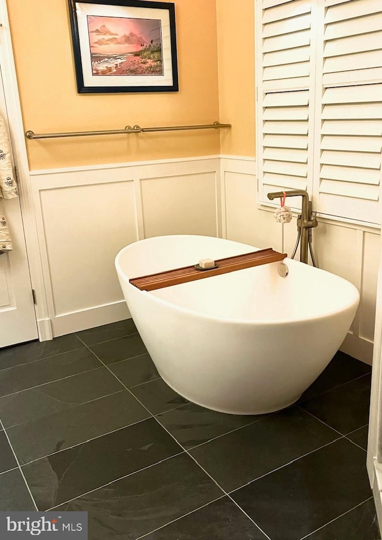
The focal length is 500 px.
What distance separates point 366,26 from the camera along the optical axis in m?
2.27

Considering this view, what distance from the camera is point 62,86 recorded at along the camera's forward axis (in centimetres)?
291

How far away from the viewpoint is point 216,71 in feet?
11.2

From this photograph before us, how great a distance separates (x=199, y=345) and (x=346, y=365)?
1031mm

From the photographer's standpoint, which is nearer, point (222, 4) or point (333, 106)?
point (333, 106)

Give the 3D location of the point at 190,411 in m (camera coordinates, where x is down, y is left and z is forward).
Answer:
(0.65, 0.00, 2.31)

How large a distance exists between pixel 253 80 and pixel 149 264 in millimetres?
1309

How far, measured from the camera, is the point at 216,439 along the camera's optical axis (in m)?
2.10

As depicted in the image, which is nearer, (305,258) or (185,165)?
(305,258)

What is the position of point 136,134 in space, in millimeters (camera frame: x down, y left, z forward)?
(-870, 346, 3225)

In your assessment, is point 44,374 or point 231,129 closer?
point 44,374

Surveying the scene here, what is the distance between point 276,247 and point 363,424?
4.30 feet

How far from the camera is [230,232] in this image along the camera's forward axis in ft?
11.8

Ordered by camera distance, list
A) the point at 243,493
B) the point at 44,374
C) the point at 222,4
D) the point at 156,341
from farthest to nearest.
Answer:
the point at 222,4 > the point at 44,374 > the point at 156,341 > the point at 243,493

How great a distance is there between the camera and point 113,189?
320 centimetres

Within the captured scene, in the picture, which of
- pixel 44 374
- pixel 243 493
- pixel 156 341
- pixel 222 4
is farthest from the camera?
pixel 222 4

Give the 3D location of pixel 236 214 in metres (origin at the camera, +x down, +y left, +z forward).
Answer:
(-0.38, -0.32, 3.49)

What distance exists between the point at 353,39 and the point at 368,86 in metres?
0.24

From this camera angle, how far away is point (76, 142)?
3027mm

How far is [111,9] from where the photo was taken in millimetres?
2951

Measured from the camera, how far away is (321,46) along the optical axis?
250cm

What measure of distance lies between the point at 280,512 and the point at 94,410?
40.6 inches

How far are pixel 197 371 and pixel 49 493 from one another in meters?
0.74
